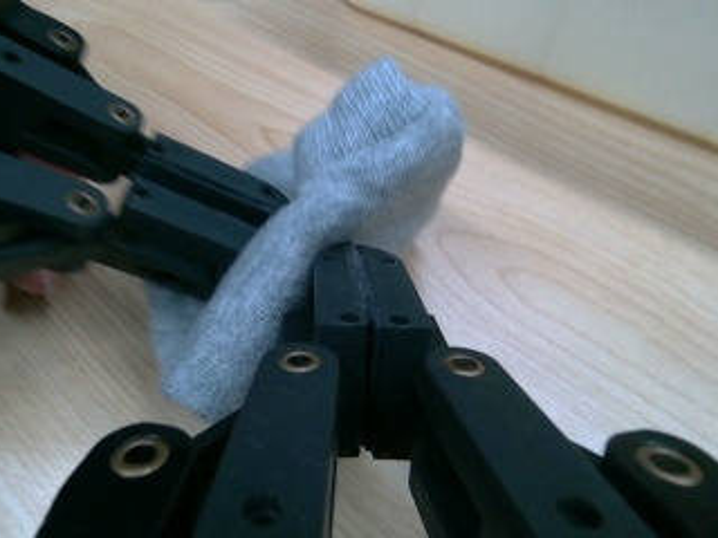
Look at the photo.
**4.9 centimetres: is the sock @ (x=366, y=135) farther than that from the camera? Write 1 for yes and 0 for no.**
1

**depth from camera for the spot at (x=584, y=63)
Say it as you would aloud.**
seventeen centimetres

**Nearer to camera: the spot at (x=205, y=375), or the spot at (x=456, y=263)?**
the spot at (x=205, y=375)

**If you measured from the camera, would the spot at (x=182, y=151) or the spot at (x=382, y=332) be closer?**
the spot at (x=382, y=332)

